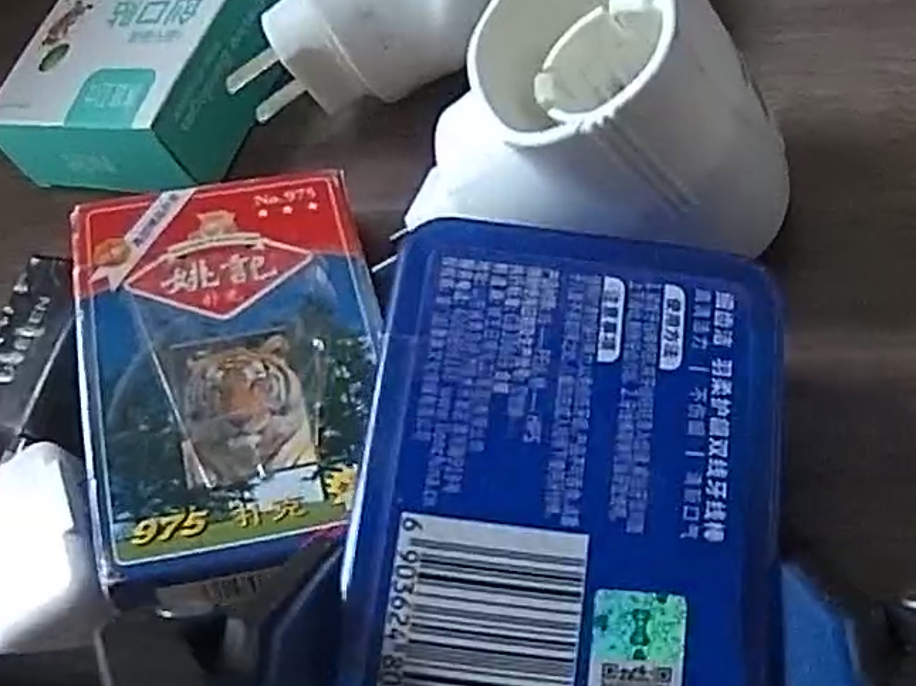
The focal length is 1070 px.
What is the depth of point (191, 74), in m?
0.242
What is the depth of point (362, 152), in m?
0.250
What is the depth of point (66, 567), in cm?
18.1
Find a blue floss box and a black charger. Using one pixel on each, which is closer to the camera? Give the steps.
Blue floss box: at (570, 446), depth ~ 13.1 cm
Black charger: at (16, 361), depth ~ 22.2 cm
Depths: 13.1 < 22.2
Answer: blue floss box
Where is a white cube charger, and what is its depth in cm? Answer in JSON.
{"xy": [9, 560], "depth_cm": 18.6}
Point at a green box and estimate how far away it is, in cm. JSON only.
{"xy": [158, 34], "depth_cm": 25.0}
